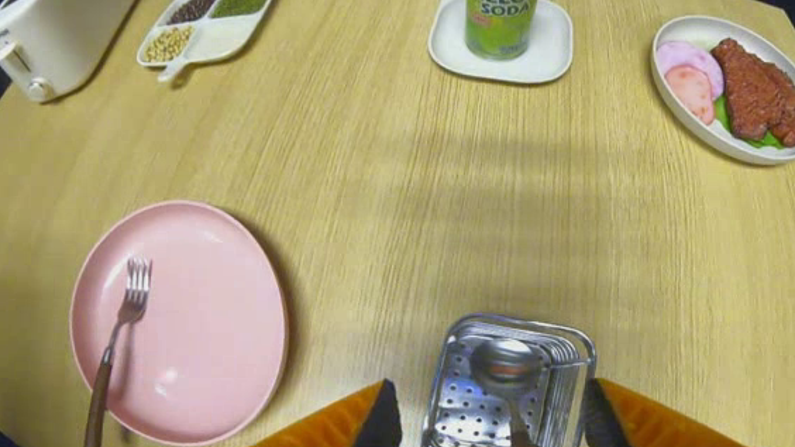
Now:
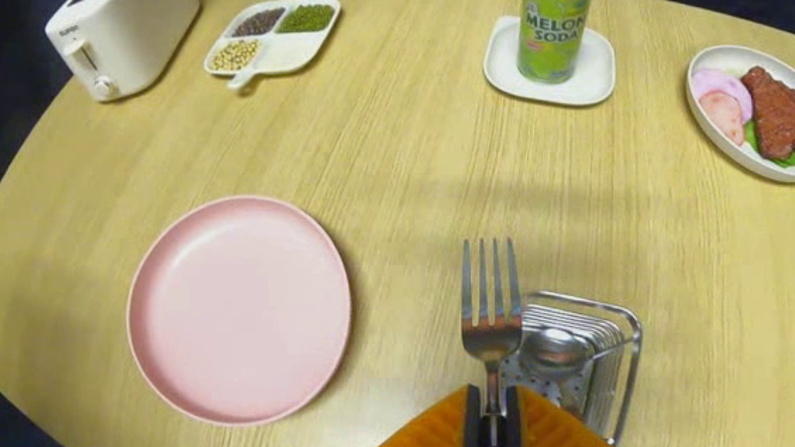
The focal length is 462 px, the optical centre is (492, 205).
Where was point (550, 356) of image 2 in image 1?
[502, 371]
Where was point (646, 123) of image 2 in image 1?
[607, 101]
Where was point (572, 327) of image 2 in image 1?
[525, 338]
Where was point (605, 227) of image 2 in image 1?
[561, 219]
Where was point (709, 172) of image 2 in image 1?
[676, 154]
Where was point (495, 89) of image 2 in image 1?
[440, 68]
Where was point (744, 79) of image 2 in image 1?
[715, 52]
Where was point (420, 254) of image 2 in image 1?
[360, 255]
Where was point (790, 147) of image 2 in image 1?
[764, 126]
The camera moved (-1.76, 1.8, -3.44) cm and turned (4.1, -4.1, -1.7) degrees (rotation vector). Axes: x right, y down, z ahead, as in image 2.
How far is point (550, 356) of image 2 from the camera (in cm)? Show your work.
Same point in image 1: (502, 371)
Lens distortion: too large to triangulate
Depth by eye ≈ 29.8 cm
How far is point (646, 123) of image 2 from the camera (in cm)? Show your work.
Same point in image 1: (607, 101)
Lens distortion: too large to triangulate
Depth by eye ≈ 43.7 cm
